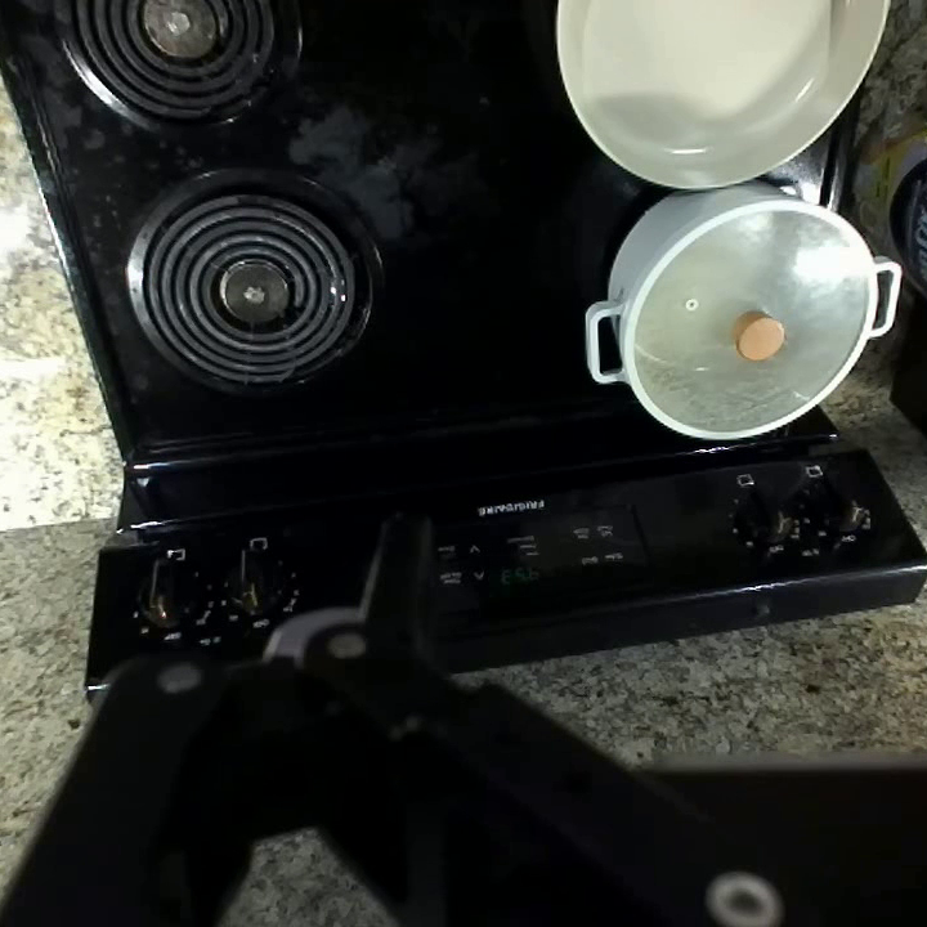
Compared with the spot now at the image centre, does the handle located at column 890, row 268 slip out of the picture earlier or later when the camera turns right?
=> later
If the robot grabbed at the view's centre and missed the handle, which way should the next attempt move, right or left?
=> right
